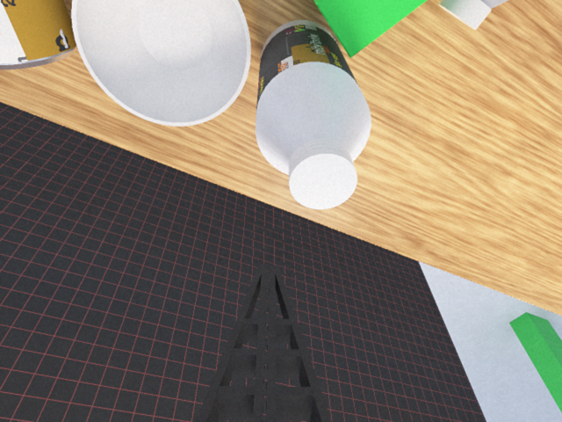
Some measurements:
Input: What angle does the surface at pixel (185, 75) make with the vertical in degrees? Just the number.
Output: 56
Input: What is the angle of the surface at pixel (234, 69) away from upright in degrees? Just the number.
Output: 35
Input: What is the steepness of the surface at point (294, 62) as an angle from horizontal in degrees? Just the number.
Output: 90
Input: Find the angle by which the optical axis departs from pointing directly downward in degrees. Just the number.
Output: 40
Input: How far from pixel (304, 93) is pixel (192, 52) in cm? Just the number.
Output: 14.0
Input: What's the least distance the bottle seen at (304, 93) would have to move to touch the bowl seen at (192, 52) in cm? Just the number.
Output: 0.7
